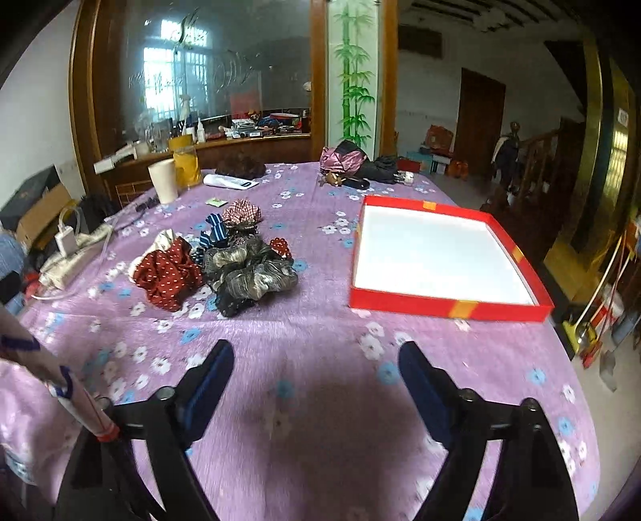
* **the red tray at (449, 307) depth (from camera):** 0.22m
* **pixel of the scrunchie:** (250, 270)
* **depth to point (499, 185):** 2.19m
